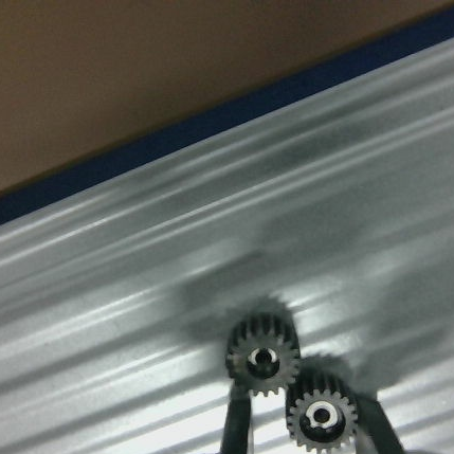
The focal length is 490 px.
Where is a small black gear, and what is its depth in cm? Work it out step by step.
Position in the image: (262, 348)
Edges: (262, 313), (262, 392)
Span in the image = 392 − 313 = 79 px
True span ≈ 2.2 cm
Depth = focal length × true span ÷ span in the image = 490 × 2.2 ÷ 79 = 13.6 cm
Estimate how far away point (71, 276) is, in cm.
14.6
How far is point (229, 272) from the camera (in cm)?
14.5
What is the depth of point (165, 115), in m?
0.136
